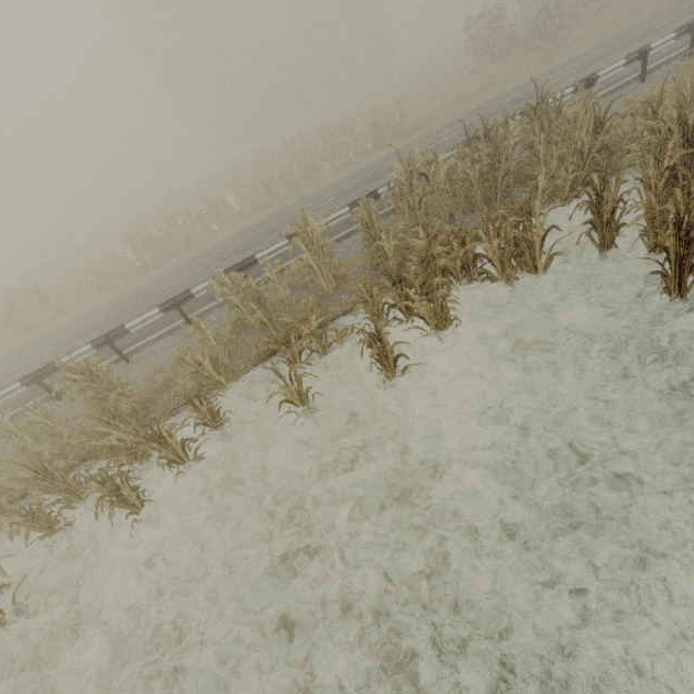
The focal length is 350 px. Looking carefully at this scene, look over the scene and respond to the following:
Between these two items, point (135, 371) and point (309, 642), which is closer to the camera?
point (309, 642)

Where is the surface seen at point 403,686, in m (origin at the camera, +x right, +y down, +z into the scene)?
(0.55, 3.31, 3.43)

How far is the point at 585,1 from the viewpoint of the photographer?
2438 centimetres

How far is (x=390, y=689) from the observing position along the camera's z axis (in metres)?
3.45

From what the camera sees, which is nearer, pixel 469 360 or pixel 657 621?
pixel 657 621

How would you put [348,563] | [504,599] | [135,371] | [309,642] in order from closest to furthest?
1. [504,599]
2. [309,642]
3. [348,563]
4. [135,371]

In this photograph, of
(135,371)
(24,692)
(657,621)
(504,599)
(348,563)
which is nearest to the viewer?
(657,621)

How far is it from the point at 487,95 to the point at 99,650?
2473 cm

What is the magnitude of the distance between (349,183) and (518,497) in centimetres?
1375

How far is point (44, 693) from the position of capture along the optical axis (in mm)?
4675

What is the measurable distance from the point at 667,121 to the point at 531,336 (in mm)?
4178

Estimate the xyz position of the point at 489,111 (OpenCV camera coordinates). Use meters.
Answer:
(6.08, -10.00, 14.92)

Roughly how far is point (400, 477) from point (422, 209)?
640 centimetres

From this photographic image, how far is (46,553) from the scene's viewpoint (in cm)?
661

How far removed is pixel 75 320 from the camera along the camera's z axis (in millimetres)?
14713

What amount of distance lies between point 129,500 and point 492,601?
5.30 m

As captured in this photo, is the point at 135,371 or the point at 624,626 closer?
the point at 624,626

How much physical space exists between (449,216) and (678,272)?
5.36 metres

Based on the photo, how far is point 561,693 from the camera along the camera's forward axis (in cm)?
300

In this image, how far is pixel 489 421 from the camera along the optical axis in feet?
17.0

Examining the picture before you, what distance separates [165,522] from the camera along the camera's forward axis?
609cm
